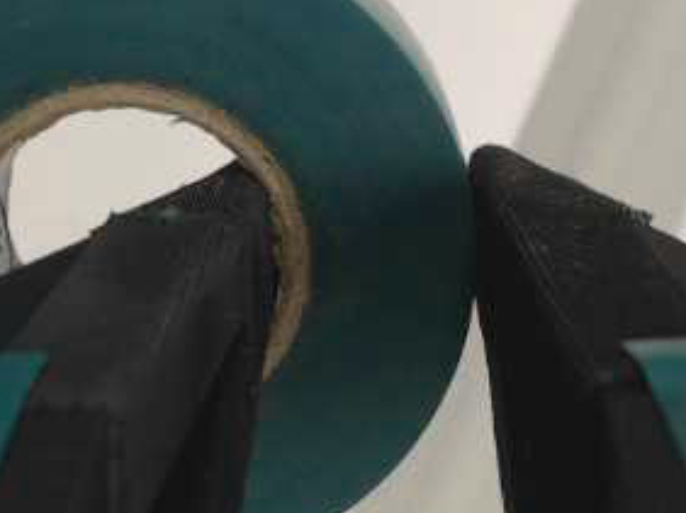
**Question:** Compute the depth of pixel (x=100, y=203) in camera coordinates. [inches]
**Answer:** 13.5 in

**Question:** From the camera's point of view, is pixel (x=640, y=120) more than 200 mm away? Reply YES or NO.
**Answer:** YES

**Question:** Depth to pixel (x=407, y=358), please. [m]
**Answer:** 0.159 m

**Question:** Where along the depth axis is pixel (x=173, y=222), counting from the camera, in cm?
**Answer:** 13.2 cm

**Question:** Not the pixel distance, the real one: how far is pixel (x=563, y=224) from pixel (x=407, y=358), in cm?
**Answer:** 2.9 cm

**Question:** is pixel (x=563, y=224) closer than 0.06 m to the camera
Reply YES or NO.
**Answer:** NO

